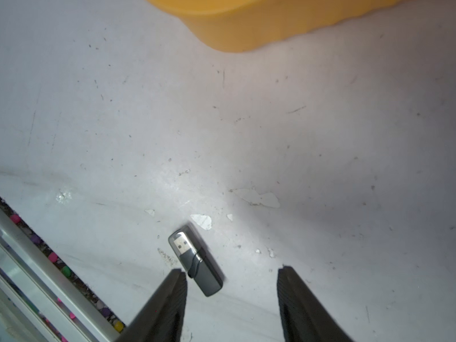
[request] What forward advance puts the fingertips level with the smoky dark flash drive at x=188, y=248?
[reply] Approximately 45 millimeters
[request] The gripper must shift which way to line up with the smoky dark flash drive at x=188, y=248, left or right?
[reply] Left
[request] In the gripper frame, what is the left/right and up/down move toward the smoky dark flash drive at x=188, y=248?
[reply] Left 33 millimeters; down 31 millimeters
